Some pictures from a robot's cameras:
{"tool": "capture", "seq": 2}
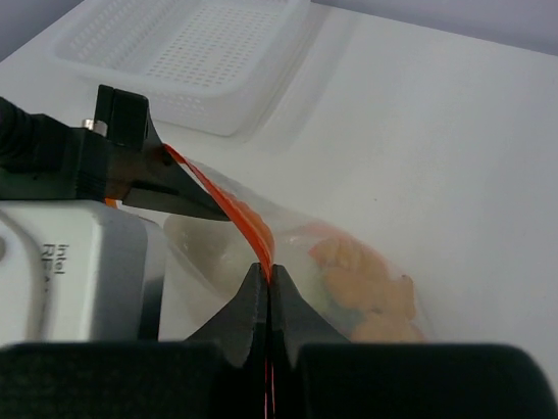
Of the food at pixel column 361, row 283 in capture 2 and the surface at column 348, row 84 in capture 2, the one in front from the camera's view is the food at pixel column 361, row 283 in capture 2.
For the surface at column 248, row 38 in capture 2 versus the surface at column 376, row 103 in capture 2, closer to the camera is the surface at column 376, row 103 in capture 2.
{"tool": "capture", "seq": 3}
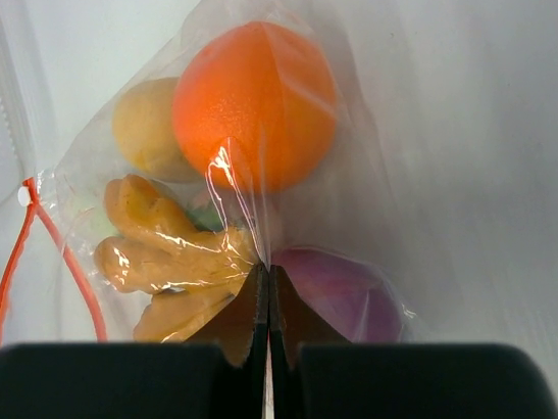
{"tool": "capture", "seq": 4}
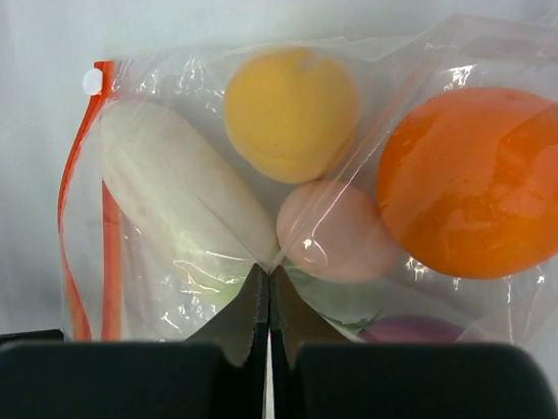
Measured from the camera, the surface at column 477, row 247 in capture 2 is 0.392 meters away.
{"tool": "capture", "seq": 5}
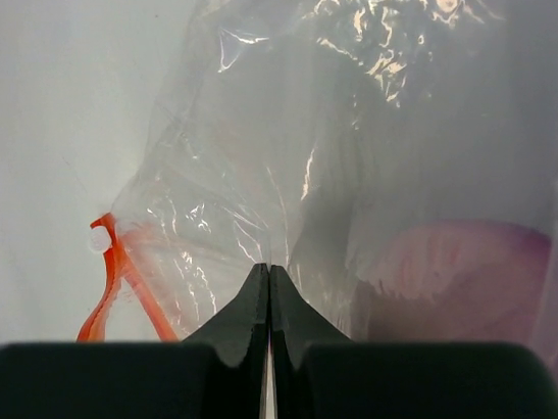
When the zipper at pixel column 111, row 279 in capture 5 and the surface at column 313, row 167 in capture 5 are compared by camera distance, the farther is the zipper at pixel column 111, row 279 in capture 5.
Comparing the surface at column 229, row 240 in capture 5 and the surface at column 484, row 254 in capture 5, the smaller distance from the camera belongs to the surface at column 484, row 254 in capture 5.
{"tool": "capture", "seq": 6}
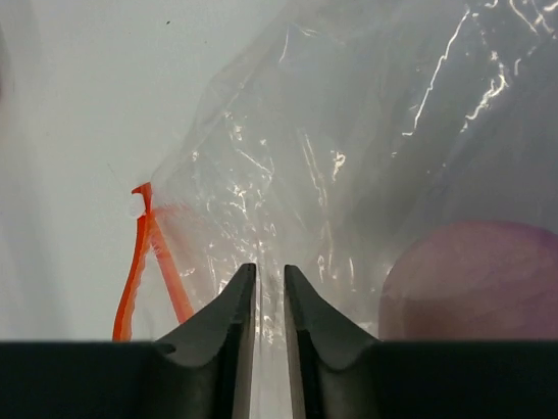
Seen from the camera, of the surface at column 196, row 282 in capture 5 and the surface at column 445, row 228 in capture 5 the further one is the surface at column 196, row 282 in capture 5.
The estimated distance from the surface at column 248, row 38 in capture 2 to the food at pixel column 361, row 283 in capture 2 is 0.426 meters.
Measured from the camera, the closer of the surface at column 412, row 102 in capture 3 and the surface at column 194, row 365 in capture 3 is the surface at column 194, row 365 in capture 3.
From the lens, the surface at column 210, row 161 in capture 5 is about 0.182 meters away.
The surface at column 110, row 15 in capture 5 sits 0.179 meters from the camera.
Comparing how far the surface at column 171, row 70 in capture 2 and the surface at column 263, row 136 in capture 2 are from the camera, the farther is the surface at column 171, row 70 in capture 2.
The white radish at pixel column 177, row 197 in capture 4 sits 0.181 meters from the camera.
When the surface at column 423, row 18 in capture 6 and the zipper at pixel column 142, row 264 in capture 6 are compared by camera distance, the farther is the zipper at pixel column 142, row 264 in capture 6.
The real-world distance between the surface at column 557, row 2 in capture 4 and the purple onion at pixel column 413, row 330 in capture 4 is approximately 0.161 meters.
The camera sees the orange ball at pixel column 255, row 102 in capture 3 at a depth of 0.154 meters.
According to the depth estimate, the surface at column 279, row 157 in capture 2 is 0.479 meters from the camera.
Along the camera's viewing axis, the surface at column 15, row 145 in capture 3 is 0.399 meters out.
